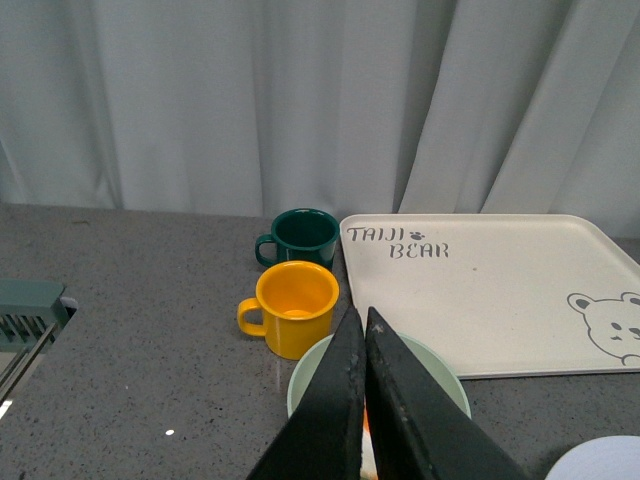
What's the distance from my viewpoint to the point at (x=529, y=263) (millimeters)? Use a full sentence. The distance between the lens and the point at (x=529, y=263) is 528 millimeters.
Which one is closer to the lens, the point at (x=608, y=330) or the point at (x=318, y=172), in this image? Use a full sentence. Of the point at (x=608, y=330) and the point at (x=318, y=172), the one in front from the camera's view is the point at (x=608, y=330).
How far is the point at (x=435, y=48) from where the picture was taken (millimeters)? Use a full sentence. The depth of the point at (x=435, y=48) is 460 millimeters.
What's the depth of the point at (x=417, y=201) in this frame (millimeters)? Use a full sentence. The distance from the camera to the point at (x=417, y=201) comes out to 572 millimeters.
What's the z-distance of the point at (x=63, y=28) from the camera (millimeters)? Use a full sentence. In camera coordinates, the point at (x=63, y=28) has a depth of 452 millimeters.
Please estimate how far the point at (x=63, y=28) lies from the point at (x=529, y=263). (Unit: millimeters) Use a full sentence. The segment joining the point at (x=63, y=28) and the point at (x=529, y=263) has a length of 638 millimeters.
